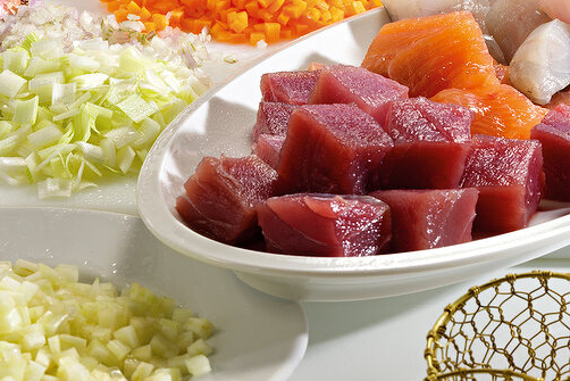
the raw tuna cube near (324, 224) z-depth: 77.7 centimeters
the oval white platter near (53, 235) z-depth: 84.4 centimeters
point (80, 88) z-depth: 92.7 centimeters
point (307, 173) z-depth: 81.0 centimeters
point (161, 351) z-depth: 78.0 centimeters
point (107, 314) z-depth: 78.9 centimeters
